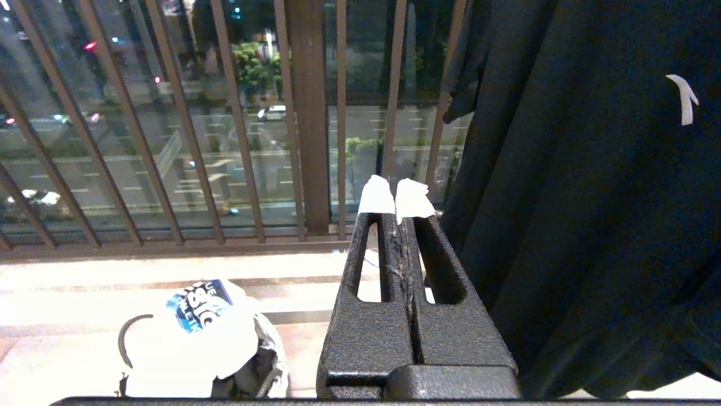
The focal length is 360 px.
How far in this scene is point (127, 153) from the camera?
0.971 meters

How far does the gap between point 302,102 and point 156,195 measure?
0.543 meters

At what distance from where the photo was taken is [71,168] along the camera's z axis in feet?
3.242

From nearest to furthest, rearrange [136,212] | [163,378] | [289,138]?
1. [163,378]
2. [289,138]
3. [136,212]

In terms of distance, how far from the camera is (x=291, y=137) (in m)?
0.948

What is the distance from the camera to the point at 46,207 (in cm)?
107.4

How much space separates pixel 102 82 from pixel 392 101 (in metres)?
0.680

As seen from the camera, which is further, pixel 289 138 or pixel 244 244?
pixel 244 244

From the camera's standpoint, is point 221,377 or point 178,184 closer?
point 221,377

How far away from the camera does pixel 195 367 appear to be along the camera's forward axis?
792mm

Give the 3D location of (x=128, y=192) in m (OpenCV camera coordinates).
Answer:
(-0.677, -0.032, 1.056)

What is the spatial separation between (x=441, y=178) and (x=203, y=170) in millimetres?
681

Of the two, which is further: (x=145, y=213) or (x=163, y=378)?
(x=145, y=213)

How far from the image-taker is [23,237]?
113.8 centimetres

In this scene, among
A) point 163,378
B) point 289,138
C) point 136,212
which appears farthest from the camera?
point 136,212

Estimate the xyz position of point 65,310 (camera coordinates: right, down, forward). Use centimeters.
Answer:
(-100.4, 36.4, 122.9)

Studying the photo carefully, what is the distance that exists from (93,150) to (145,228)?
30.2 cm

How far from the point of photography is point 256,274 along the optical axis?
3.728 feet

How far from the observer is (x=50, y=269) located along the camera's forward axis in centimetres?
112.9

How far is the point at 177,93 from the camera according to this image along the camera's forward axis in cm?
86.5

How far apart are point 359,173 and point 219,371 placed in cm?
61.3

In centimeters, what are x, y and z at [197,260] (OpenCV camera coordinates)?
(-52.5, 18.2, 116.3)

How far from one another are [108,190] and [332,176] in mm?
635
